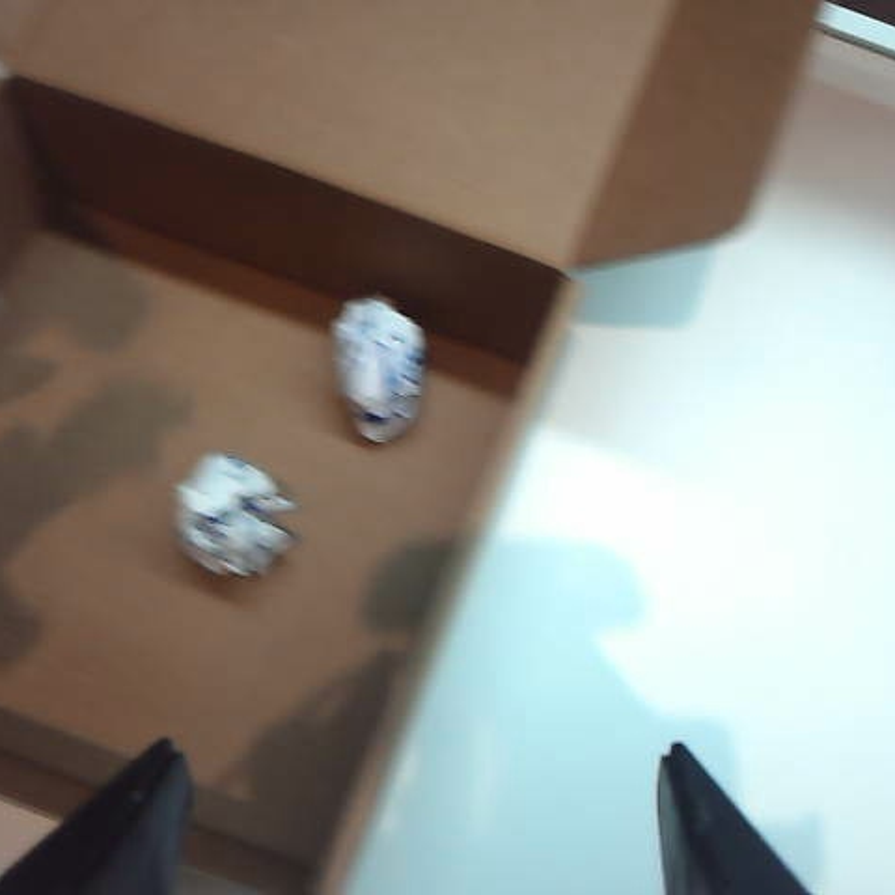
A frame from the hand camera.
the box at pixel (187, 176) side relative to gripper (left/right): Left.
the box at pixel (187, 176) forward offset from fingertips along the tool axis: 0.229 m.
